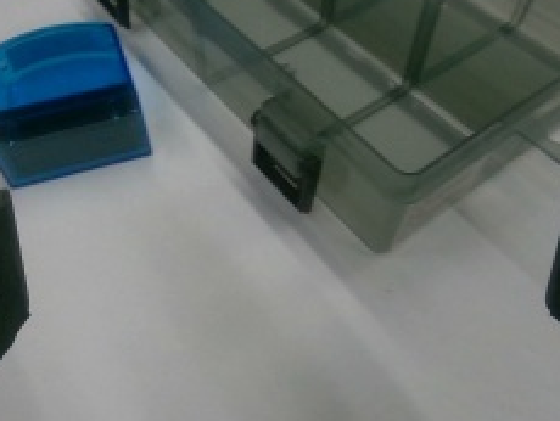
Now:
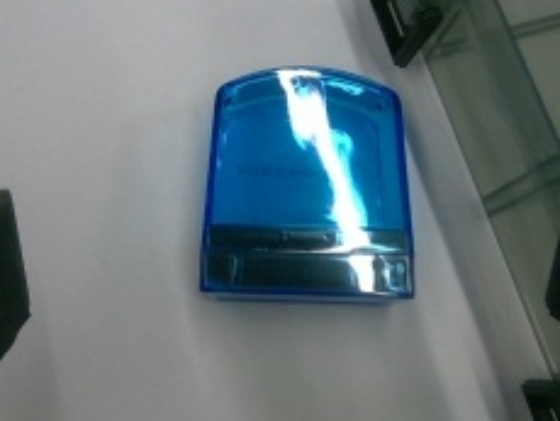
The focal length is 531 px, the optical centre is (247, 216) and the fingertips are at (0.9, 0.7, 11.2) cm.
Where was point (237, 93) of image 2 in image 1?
[0, 49]
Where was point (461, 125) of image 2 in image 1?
[182, 52]
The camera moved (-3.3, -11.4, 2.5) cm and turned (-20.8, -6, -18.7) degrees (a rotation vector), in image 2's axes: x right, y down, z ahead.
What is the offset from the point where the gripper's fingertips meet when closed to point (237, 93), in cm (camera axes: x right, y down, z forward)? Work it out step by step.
Match in image 1: (0, 49)
Lens distortion: small
With the camera's turn undone = (0, 49) rotated by (20.8, 6, 18.7) degrees = (128, -269)
Parallax in y = -269 − 93 = -362 px
Pixels from centre = -269 − 216 = -485 px
Depth = (focal length × move down − pixels from centre × move ahead) / parallax = (531 × (-11.4) − (-485) × 2.5) / (-362) = (-6053.4 − (-1212.5)) / (-362) = -4840.9 / (-362) = 13.4 cm
Right of the camera = (x − centre x) × depth / focal length = (237 − 247) × 13.4 / 531 = -0.3 cm
Down from the camera = (y − centre y) × depth / focal length = (93 − 216) × 13.4 / 531 = -3.1 cm
From the fingertips = (right, down, depth) − fingertips = (-0.3, -3.1, 13.4) − (0.9, 0.7, 11.2) = (-1.2, -3.8, 2.2) cm
Between the fingers? no
